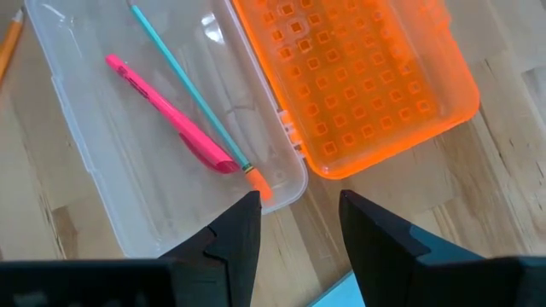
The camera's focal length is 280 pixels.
How long is a straight line from the fingertips to the green pencil at pixel (192,94)?
A. 15.3 cm
B. 3.2 cm
C. 7.0 cm
A.
Report the distance the red pen at pixel (171,115) lies ahead of the fingertips along the gripper's heading.
A. 11.7 cm
B. 18.1 cm
A.
is it lined up with the red pen at pixel (171,115) within 4 cm or not
A. Yes
B. No
B.
